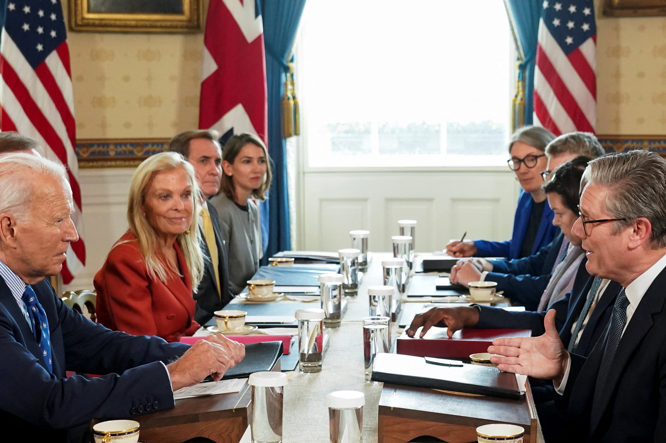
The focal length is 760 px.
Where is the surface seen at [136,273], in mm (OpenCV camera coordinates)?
(-675, 179, 2592)

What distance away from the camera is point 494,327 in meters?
2.42

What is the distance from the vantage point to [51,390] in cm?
151

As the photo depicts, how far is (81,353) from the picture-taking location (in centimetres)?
205

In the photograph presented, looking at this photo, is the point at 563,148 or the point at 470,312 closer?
the point at 470,312

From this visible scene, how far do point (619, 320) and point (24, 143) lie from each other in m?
2.00

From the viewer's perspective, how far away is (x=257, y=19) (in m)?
5.58

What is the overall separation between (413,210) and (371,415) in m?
4.46

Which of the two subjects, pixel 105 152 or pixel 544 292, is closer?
pixel 544 292

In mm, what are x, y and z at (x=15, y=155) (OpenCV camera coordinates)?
(-723, -149, 1719)

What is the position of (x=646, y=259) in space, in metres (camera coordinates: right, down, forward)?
(0.69, 0.08, 1.67)

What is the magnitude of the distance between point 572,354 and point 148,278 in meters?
1.45

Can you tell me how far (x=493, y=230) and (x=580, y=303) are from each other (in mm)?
3762

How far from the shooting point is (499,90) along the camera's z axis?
6080 millimetres

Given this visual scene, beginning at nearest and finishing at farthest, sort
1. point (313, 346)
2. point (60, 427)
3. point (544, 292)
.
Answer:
point (60, 427) < point (313, 346) < point (544, 292)

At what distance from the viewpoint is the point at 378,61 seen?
619 cm

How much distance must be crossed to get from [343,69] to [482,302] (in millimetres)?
3564

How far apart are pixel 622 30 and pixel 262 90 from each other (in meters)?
2.67

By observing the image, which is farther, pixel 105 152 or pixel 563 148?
pixel 105 152

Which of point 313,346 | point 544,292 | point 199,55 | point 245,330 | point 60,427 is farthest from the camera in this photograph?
point 199,55

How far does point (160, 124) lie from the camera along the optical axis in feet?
19.3

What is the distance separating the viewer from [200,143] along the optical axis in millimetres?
4013

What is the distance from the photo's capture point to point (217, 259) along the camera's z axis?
3559 mm
